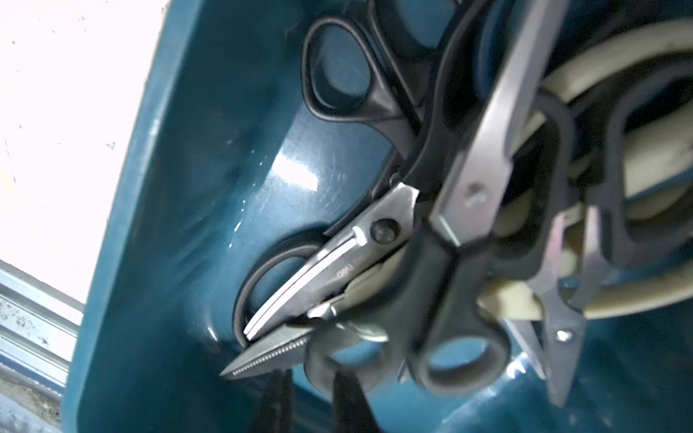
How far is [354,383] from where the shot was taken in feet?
0.29

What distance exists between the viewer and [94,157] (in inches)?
5.11

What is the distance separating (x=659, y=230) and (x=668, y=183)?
0.049 ft

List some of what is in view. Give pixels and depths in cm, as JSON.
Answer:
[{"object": "storage box", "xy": [172, 265], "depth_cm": 10.6}]

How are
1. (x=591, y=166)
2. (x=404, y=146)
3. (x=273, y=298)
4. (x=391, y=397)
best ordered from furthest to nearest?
1. (x=391, y=397)
2. (x=273, y=298)
3. (x=404, y=146)
4. (x=591, y=166)

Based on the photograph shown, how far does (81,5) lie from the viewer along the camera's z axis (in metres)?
0.11

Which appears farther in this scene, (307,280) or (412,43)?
(307,280)

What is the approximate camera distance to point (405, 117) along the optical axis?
0.11 m

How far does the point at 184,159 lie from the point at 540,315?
0.11m

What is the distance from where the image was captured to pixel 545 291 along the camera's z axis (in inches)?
4.29

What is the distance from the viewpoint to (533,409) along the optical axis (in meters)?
0.16

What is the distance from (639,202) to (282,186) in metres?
0.11

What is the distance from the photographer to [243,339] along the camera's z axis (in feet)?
0.49

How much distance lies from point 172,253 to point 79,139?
0.244 feet

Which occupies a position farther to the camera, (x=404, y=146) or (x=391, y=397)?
(x=391, y=397)

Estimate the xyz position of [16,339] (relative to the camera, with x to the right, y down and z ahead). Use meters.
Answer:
(-0.190, 0.067, 0.175)

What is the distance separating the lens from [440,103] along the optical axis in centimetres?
10.3

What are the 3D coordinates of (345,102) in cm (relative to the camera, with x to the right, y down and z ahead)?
(-0.1, -3.6, 11.7)
